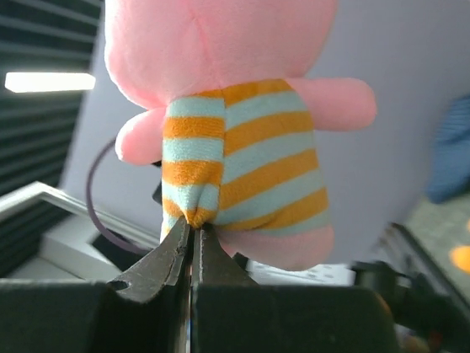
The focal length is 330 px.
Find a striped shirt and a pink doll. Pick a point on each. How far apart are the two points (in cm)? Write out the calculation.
Striped shirt: pixel (240, 170), depth ≈ 12.6 cm
Pink doll: pixel (216, 56), depth ≈ 12.8 cm
Difference across the image ≈ 4.5 cm
Depth difference = 12.8 − 12.6 = 0.2 cm
Total distance = √(difference across the image² + depth difference²) = √(4.5² + 0.2²) = 4.5 cm
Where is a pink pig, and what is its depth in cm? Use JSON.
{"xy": [184, 40], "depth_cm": 12.9}
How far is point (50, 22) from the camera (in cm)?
296.2
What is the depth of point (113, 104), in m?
0.875
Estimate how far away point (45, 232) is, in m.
3.579
